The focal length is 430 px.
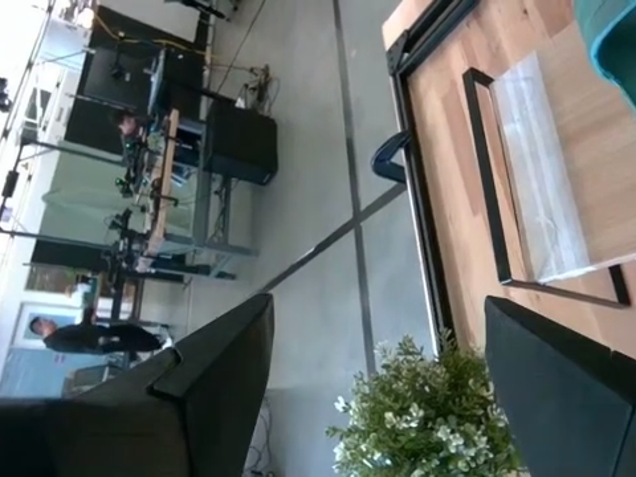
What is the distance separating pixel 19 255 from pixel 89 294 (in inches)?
27.89

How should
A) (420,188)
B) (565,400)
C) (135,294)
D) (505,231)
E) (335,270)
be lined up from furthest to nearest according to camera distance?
(135,294) > (335,270) > (420,188) > (505,231) > (565,400)

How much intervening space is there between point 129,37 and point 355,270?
11.084 feet

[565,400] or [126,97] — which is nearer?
[565,400]

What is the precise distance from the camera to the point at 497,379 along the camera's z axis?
9.6cm

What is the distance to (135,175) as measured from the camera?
3.695m

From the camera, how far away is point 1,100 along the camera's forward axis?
13.673 feet

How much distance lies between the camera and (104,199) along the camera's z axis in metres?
3.844

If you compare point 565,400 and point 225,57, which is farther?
point 225,57

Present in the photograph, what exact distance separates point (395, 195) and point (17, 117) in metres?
3.702

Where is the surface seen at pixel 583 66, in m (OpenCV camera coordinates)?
(0.204, -0.132, 0.314)

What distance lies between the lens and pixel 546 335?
0.079 meters

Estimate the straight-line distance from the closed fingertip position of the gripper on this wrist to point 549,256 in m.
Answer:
0.256

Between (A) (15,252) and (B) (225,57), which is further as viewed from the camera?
(B) (225,57)

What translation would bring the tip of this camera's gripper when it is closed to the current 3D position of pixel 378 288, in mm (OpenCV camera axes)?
(287, 228, 2019)

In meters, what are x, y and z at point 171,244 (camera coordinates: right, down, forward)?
(-1.157, 0.048, 3.505)

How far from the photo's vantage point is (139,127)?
383.4 cm

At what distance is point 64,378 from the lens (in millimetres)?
4183

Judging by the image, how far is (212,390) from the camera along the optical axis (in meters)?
0.068

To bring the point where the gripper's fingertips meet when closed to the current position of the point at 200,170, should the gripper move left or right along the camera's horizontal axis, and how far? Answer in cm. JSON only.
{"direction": "left", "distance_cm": 97.1}

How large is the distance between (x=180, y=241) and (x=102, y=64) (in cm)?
182.5

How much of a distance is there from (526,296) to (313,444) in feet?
7.179

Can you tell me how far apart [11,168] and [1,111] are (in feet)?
3.466

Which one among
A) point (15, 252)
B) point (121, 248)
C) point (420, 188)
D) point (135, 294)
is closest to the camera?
point (420, 188)

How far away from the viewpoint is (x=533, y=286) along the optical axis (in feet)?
1.053

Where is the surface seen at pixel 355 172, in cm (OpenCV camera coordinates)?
(22.7, -38.6, 252.5)

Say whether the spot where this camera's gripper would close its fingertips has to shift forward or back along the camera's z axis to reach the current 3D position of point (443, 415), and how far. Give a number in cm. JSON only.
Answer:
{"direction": "forward", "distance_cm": 24.1}
